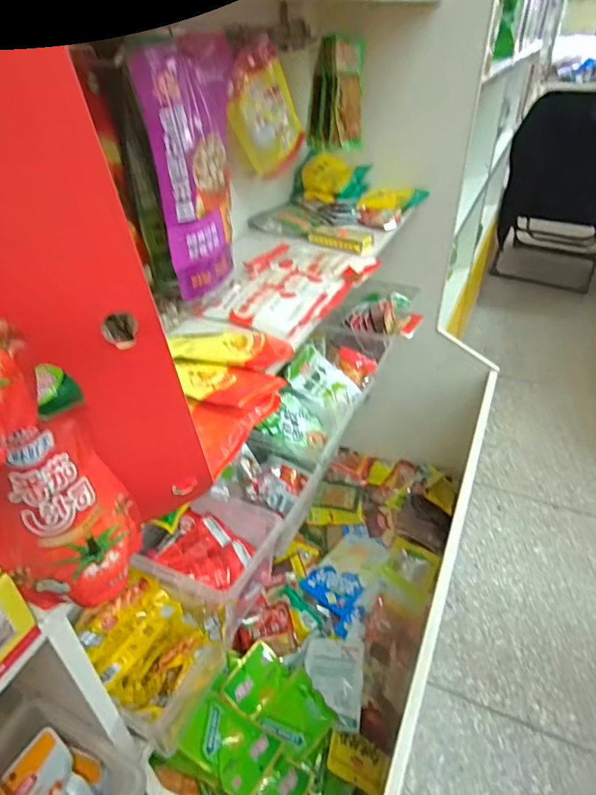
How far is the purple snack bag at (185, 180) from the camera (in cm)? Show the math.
Edge pixels: (172, 39), (227, 277)
True size: about 32.8 cm
Size in pixels = sqrt((227 - 172)^2 + (277 - 39)^2) = 244 px
Focal length: about 500 px
Distance = focal length * true size / size in pixels = 500 * 32.8 / 244 = 67.2 cm
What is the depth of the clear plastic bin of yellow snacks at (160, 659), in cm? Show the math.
Edge pixels: (218, 606), (141, 738)
True size: about 18.8 cm
Size in pixels = sqrt((218 - 141)^2 + (738 - 606)^2) = 153 px
Distance = focal length * true size / size in pixels = 500 * 18.8 / 153 = 61.4 cm
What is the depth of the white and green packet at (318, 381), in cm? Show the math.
Edge pixels: (294, 356), (348, 406)
True size: about 14.9 cm
Size in pixels = sqrt((348 - 294)^2 + (406 - 356)^2) = 74 px
Distance = focal length * true size / size in pixels = 500 * 14.9 / 74 = 100.7 cm
